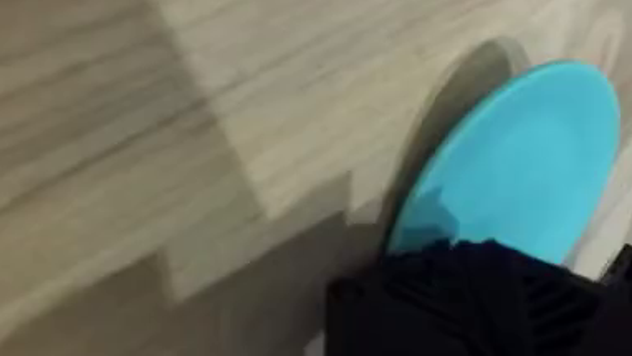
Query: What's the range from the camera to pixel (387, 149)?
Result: Around 17.2 cm
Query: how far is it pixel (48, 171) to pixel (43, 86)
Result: Around 1.3 cm
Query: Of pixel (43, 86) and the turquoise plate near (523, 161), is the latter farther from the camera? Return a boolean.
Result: True
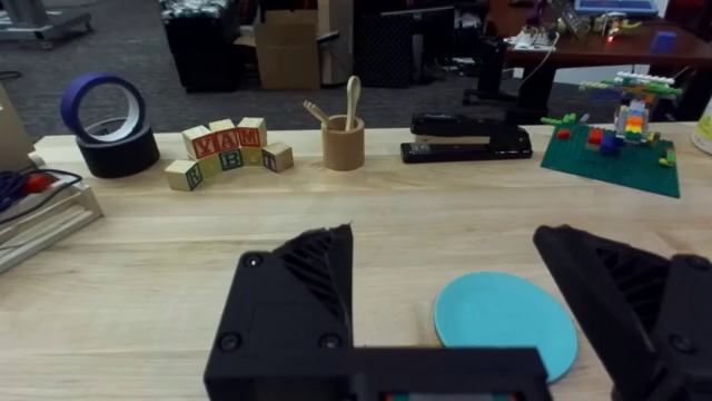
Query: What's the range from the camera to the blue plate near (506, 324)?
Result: Around 34.7 cm
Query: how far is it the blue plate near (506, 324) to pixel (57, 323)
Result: Around 39.6 cm
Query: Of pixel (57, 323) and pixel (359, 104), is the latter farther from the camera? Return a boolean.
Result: True
